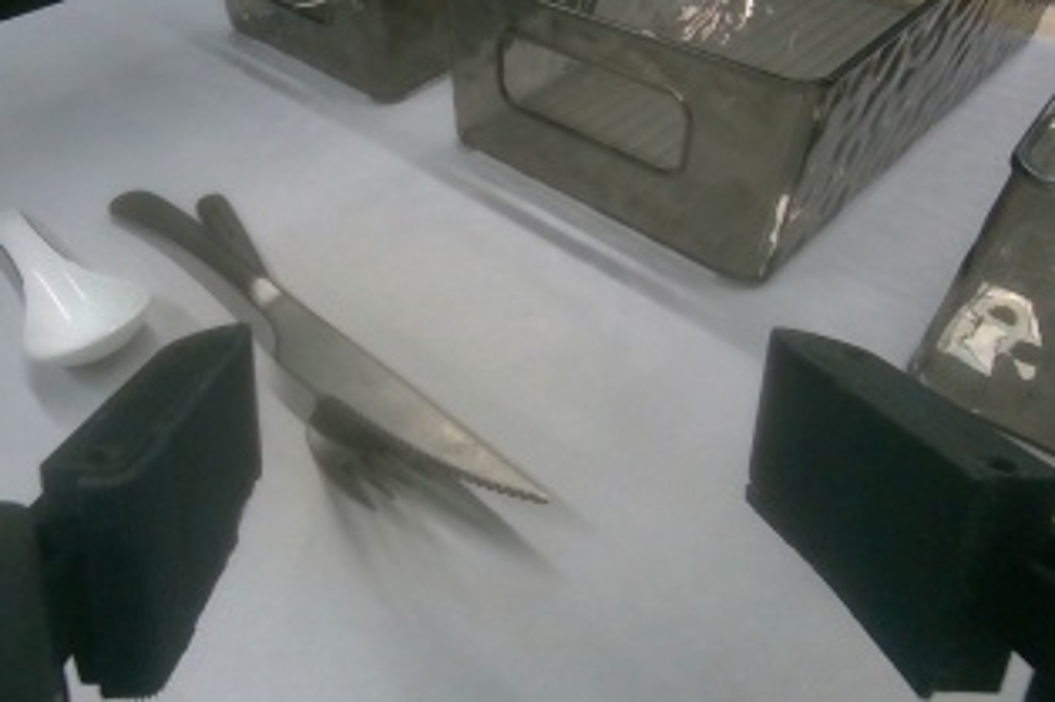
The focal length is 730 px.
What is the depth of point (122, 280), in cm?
27.9
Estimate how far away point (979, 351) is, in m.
0.193
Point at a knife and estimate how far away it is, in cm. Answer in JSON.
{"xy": [357, 391], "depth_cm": 23.2}
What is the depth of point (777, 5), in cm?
39.9
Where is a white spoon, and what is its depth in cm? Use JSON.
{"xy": [85, 307], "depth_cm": 25.4}
